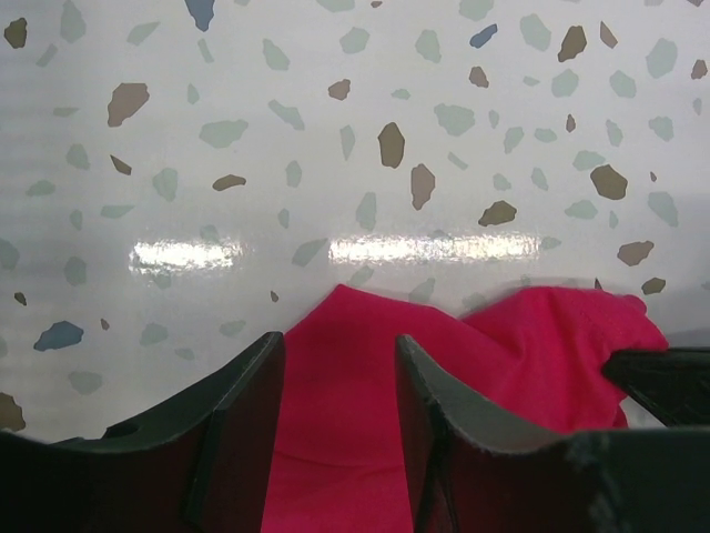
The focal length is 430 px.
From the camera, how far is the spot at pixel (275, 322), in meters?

about 0.193 meters

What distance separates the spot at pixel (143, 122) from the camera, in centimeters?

about 18.3 centimeters

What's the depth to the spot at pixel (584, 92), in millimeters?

about 211 millimeters

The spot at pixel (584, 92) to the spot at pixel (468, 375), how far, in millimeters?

about 150 millimeters

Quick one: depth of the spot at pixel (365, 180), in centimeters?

about 19.7 centimeters

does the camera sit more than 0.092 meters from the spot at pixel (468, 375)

yes

